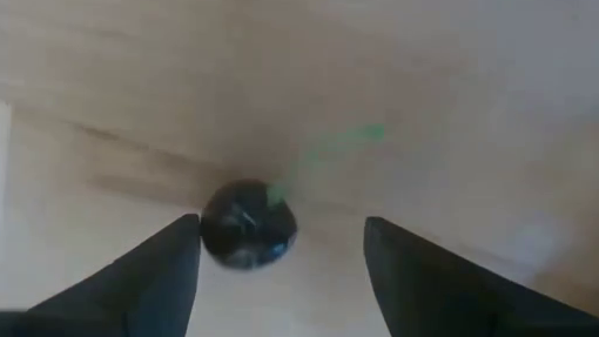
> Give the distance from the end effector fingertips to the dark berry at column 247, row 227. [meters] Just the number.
0.017
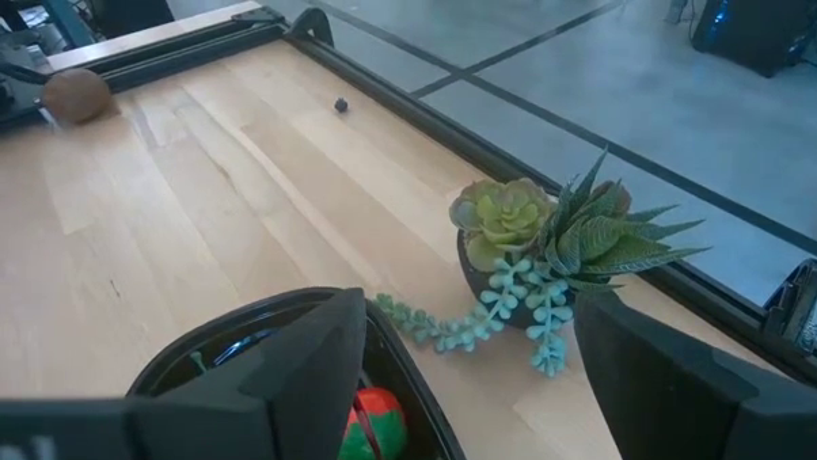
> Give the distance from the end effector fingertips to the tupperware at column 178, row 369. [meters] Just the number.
0.220
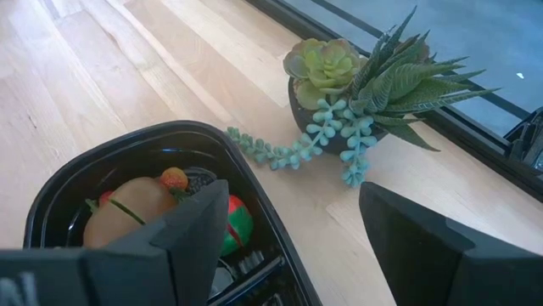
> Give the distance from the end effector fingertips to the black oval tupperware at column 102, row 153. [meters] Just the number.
0.181
